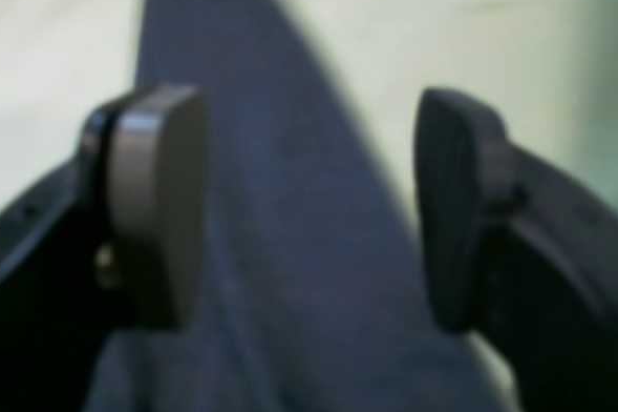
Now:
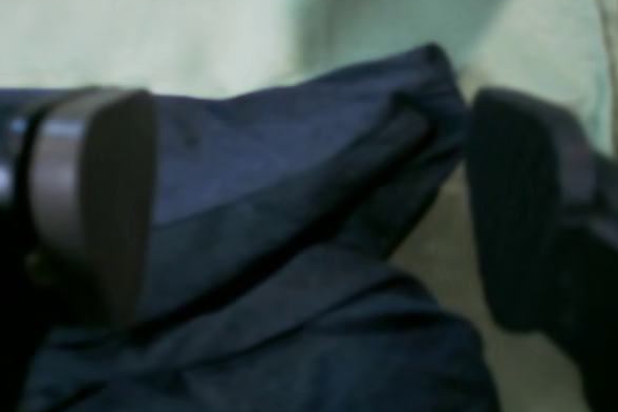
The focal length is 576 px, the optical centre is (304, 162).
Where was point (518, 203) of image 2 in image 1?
on the gripper
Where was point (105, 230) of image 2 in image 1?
on the gripper
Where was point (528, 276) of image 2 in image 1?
on the gripper
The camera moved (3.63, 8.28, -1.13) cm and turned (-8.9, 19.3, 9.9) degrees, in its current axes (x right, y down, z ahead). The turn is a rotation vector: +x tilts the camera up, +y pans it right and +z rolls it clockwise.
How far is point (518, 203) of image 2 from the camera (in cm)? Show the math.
Match in image 1: it moves with the camera, so can't triangulate
Depth by eye ~ 8.6 cm
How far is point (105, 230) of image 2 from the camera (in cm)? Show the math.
Match in image 1: it moves with the camera, so can't triangulate
Depth by eye ~ 8.1 cm
